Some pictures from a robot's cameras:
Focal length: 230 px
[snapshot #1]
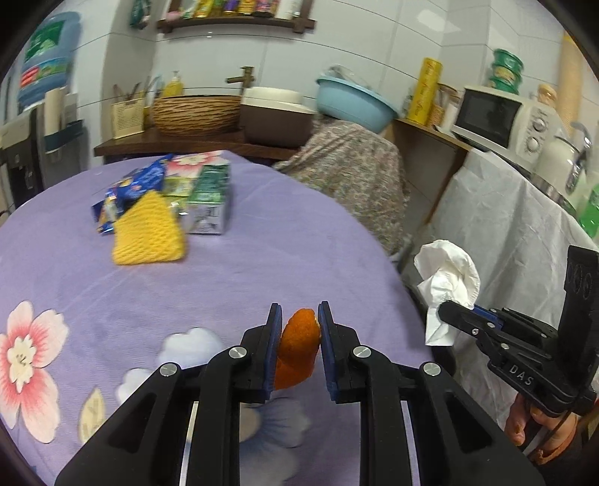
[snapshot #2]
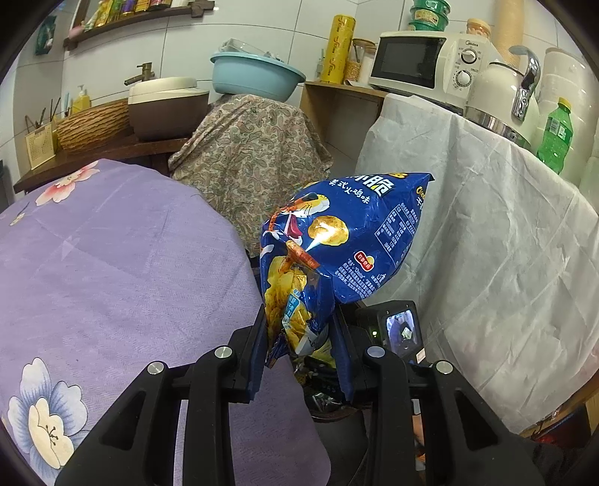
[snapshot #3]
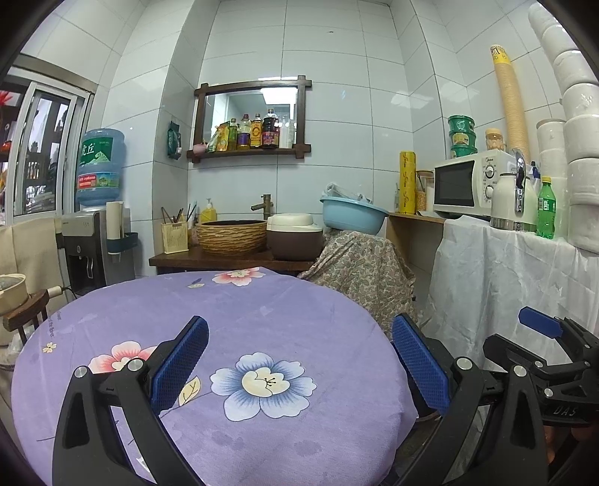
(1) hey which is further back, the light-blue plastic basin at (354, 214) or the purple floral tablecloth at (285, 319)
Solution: The light-blue plastic basin
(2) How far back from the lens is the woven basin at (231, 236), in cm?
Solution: Approximately 96.2 cm
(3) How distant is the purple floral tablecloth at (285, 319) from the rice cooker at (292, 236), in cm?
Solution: Approximately 48.5 cm
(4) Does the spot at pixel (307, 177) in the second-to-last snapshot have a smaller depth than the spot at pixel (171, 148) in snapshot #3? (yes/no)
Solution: Yes
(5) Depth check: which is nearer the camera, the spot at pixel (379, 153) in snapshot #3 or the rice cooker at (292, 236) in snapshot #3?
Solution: The rice cooker at (292, 236) in snapshot #3
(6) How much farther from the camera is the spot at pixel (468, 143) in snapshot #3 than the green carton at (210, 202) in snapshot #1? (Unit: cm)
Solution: 51.6 cm
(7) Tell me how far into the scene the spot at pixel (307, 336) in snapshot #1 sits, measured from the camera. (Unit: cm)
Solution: Approximately 10.6 cm
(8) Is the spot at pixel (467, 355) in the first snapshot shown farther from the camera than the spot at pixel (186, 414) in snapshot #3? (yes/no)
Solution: Yes
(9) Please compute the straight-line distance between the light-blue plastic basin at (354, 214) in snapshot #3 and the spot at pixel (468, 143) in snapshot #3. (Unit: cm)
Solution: Approximately 66.7 cm
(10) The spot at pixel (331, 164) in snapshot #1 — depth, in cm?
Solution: Approximately 68.8 cm
